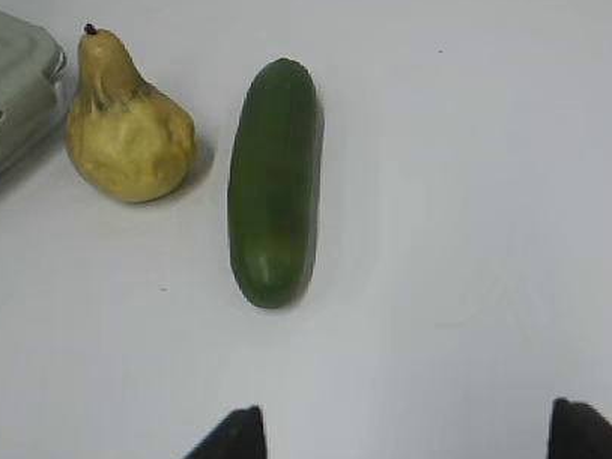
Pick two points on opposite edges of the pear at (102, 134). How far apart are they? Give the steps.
Physical size ~ 5.9 cm
Opposite edges: (72, 162), (154, 86)
Size in the image = sqrt((154 - 72)**2 + (162 - 86)**2) = 112 px
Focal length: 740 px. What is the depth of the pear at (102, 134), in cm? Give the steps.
Distance from the camera = focal length * physical size / size in the image = 740 * 5.9 / 112 = 39.0 cm
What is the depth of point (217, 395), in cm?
36.0
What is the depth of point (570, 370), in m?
0.369
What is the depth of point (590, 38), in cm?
52.4
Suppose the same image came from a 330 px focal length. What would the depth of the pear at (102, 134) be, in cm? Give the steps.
Distance from the camera = focal length * physical size / size in the image = 330 * 5.9 / 112 = 17.4 cm
